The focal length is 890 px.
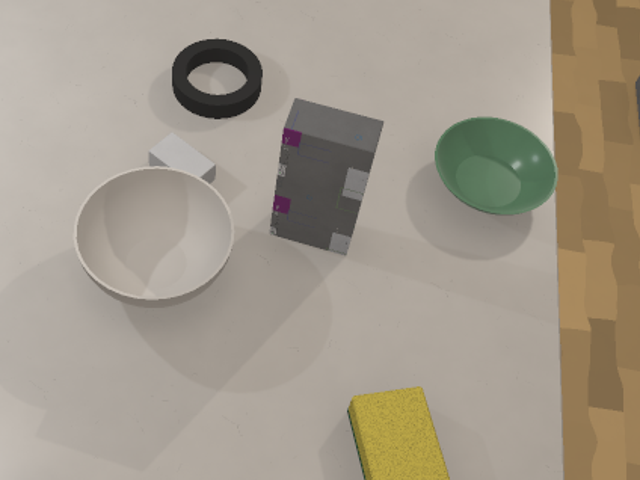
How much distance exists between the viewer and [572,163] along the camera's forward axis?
2010mm

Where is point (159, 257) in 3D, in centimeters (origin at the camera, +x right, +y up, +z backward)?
(-17.1, -1.8, -93.2)

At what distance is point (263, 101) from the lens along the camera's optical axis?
1.075 m

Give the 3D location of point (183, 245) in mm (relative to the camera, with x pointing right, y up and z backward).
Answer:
(-147, -6, -943)

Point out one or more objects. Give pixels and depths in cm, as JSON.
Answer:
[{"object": "box", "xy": [322, 174], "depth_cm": 86.3}, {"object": "bowl", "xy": [154, 236], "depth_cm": 94.5}, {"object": "block", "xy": [181, 157], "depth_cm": 97.8}]

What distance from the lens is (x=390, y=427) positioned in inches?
32.62

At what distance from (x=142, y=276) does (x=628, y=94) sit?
157.2 cm

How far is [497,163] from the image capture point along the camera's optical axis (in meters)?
1.059

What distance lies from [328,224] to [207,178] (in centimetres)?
15.4

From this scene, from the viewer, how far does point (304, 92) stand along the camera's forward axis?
1.091 m

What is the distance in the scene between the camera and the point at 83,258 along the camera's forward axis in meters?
0.869

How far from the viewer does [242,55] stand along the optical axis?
108.1 cm

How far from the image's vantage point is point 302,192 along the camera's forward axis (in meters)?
0.894
